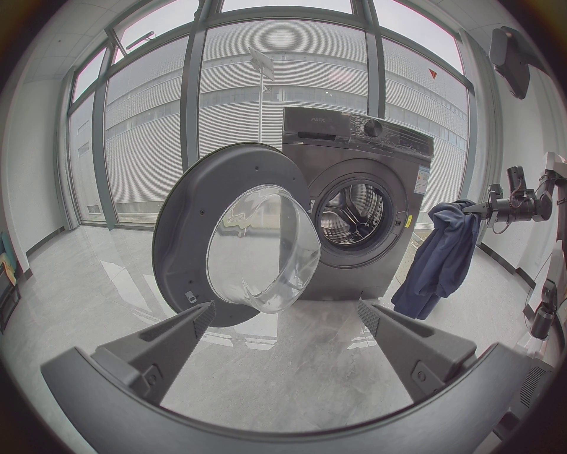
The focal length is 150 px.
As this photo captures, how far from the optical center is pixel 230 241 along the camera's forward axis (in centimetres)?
26.5

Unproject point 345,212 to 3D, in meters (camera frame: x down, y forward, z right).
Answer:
(-0.078, 0.817, 0.348)

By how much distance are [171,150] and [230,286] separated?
1424mm

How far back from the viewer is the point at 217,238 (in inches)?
9.82

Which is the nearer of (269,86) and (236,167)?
(236,167)

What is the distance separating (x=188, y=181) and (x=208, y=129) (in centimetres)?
124.3

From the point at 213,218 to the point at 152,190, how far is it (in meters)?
1.60

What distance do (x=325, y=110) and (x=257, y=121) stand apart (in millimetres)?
861

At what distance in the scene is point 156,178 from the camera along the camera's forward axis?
1188 mm

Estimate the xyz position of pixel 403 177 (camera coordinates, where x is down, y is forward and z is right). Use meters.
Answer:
(-0.181, 0.460, 0.446)

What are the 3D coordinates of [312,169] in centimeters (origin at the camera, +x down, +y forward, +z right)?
(-18.6, 48.3, 9.8)

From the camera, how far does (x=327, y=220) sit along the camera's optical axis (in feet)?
2.79

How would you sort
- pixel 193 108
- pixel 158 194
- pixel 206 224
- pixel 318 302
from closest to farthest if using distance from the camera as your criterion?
1. pixel 206 224
2. pixel 318 302
3. pixel 193 108
4. pixel 158 194

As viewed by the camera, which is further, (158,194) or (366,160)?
(158,194)

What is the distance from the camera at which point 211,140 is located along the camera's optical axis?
3.636ft

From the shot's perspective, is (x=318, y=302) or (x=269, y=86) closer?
(x=318, y=302)

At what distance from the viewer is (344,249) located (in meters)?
0.64

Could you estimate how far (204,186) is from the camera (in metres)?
0.21

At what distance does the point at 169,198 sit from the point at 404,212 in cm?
73.3

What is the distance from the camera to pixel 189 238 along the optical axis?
0.695 ft

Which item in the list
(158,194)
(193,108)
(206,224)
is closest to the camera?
(206,224)

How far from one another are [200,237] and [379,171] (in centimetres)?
57.3

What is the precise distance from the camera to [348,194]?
2.530 feet
